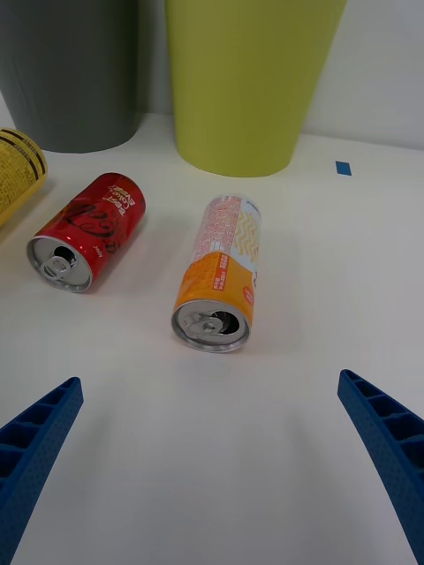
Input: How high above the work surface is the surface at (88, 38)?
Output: about 4.9 inches
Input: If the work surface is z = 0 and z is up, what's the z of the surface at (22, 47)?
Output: about 4.5 inches
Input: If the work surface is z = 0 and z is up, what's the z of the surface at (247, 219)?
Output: about 1.9 inches
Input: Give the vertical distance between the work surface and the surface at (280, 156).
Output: about 0.8 inches
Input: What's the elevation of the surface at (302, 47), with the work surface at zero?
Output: about 5.5 inches
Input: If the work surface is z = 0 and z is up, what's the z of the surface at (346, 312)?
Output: about 0.0 inches
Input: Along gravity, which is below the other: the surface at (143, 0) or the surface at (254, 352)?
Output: the surface at (254, 352)
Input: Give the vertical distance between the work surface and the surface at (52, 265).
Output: about 0.9 inches
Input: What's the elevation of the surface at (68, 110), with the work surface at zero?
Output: about 2.2 inches
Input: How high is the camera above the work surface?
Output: about 8.2 inches
